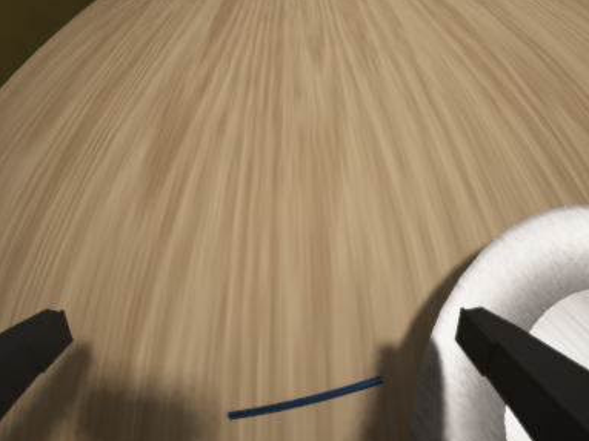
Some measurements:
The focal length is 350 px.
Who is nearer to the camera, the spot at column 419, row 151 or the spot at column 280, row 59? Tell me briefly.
Closer: the spot at column 419, row 151
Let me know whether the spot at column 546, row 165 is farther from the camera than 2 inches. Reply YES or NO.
YES
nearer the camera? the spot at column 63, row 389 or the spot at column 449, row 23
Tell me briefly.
The spot at column 63, row 389 is closest.
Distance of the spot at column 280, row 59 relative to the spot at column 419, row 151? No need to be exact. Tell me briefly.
5 inches or so.
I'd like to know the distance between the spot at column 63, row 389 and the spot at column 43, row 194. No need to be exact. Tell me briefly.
That's roughly 5 inches.
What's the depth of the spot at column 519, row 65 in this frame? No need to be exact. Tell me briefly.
Looks like 8 inches.
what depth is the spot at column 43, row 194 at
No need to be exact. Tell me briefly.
Approximately 7 inches.
